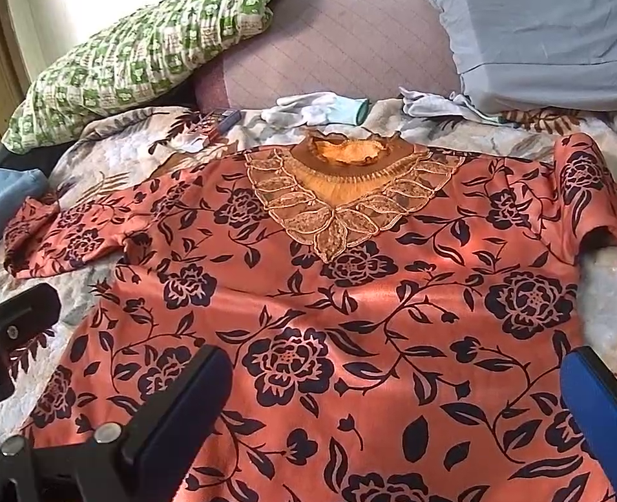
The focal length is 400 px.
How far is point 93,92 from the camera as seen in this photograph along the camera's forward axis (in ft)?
2.160

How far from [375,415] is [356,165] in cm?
32.6

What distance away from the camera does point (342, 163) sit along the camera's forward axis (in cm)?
50.3

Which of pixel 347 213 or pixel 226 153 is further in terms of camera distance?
pixel 226 153

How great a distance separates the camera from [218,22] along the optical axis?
1.954ft

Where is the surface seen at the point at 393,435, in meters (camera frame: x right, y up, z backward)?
(0.054, -0.129, -0.251)

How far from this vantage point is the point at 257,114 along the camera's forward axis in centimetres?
67.4

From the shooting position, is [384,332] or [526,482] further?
[384,332]

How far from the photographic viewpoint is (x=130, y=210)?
534 mm

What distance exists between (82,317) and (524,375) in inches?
17.73

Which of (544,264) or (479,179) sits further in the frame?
(479,179)

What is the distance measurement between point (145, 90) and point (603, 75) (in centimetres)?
78.1

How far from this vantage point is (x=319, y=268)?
39.4 centimetres

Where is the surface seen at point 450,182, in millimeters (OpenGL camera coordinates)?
(168, 82, -447)

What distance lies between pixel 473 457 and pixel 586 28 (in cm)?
58.6

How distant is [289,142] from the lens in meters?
0.594

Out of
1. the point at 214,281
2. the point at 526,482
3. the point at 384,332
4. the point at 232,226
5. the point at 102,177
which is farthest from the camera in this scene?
the point at 102,177

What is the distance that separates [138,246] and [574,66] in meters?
0.625

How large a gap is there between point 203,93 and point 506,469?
0.774 m

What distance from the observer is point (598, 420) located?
7.2 centimetres

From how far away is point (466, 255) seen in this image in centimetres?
36.7

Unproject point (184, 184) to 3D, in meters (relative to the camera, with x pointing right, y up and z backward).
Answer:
(-0.178, 0.089, -0.537)

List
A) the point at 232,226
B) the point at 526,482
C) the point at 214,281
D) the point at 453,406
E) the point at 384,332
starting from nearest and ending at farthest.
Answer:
1. the point at 526,482
2. the point at 453,406
3. the point at 384,332
4. the point at 214,281
5. the point at 232,226
